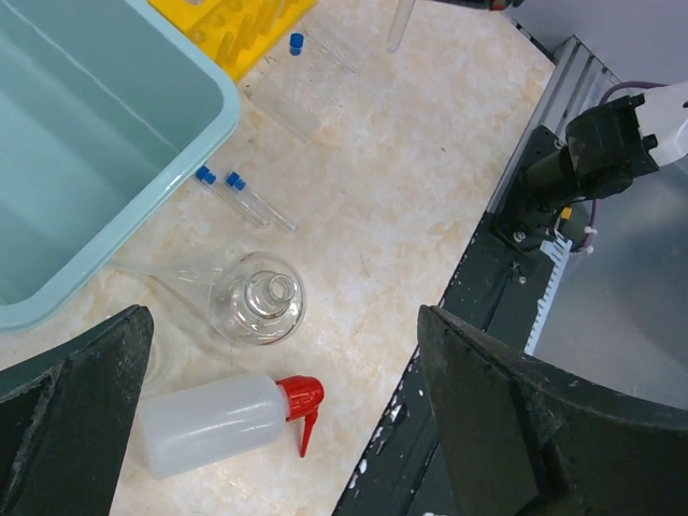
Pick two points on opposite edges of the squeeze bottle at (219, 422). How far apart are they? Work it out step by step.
Physical size ~ 14.3 cm
Endpoints: (142, 435), (317, 408)
Apparent size = sqrt((317 - 142)**2 + (435 - 408)**2) = 177 px
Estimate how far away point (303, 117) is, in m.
0.504
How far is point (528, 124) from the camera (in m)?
0.636
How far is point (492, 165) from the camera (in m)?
0.589
